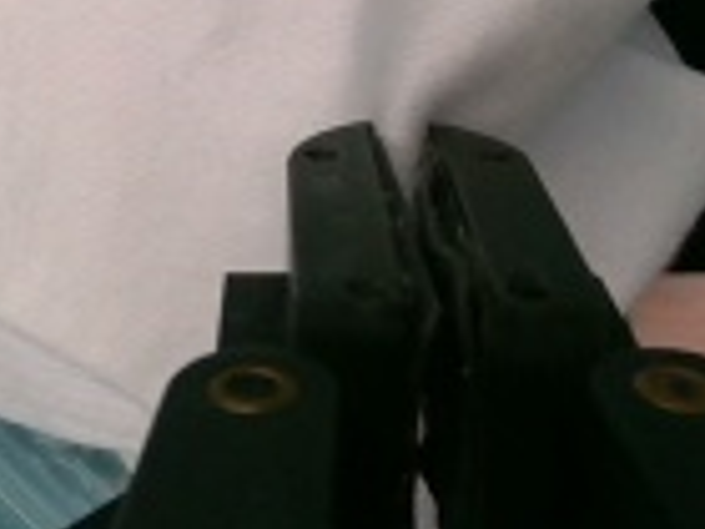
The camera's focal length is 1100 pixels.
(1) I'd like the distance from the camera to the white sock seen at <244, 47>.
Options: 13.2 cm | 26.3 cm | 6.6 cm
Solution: 13.2 cm
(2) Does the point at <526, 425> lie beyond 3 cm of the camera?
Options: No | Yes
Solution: Yes
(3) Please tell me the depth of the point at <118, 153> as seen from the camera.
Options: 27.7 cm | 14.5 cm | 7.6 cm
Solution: 14.5 cm
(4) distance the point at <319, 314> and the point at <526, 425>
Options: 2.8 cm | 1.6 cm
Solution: 1.6 cm
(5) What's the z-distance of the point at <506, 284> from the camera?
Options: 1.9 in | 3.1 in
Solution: 3.1 in
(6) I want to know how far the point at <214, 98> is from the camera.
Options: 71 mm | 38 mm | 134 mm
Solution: 134 mm
